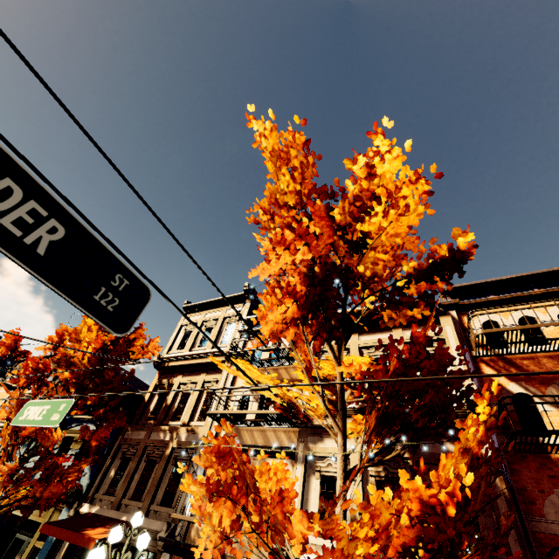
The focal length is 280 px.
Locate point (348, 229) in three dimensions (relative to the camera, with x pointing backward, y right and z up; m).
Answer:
(-5.66, 1.41, 1.02)

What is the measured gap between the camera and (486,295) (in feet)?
33.0

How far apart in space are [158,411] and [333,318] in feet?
39.1

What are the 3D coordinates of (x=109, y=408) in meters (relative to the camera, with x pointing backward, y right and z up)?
(-12.00, -7.29, -5.53)

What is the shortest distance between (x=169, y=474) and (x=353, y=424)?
27.7 ft

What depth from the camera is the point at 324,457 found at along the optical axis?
866cm

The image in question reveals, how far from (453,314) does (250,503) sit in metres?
8.98

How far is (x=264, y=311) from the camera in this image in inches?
266

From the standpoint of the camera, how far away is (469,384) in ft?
15.8

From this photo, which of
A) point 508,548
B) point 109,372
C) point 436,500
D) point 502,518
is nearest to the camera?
point 436,500

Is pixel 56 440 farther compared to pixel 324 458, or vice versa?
pixel 56 440

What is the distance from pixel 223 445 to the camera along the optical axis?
4.41 metres

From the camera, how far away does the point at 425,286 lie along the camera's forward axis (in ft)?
19.5

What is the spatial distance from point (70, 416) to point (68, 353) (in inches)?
235

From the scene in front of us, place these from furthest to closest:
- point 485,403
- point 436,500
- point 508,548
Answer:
point 508,548 > point 485,403 > point 436,500

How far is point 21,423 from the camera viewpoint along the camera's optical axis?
5281mm

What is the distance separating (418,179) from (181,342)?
15225 millimetres

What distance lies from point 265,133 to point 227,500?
21.8ft

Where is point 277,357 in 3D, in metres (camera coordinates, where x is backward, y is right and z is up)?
(-11.65, -0.09, -3.26)

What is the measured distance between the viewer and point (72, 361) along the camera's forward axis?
37.1ft

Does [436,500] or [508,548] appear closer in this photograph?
[436,500]

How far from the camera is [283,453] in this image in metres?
6.75
